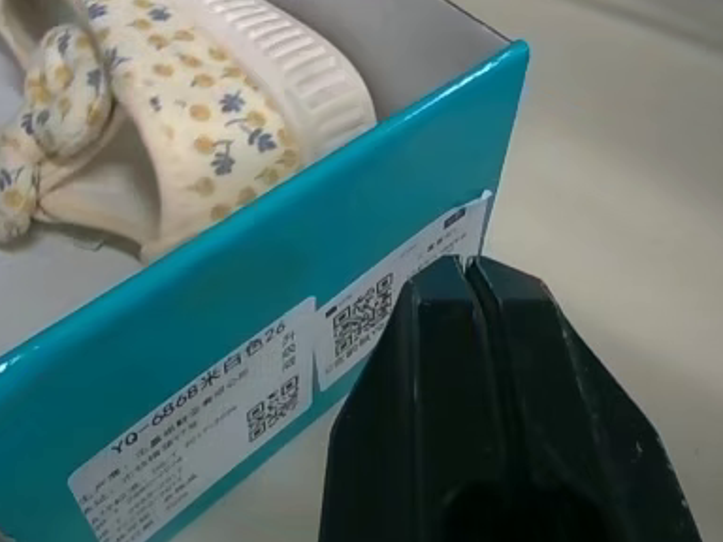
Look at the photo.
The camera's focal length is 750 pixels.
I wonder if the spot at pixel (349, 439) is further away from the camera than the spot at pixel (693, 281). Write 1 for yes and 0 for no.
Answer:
0
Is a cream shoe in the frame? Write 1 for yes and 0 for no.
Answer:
1
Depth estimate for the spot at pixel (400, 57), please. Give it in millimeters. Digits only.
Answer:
185
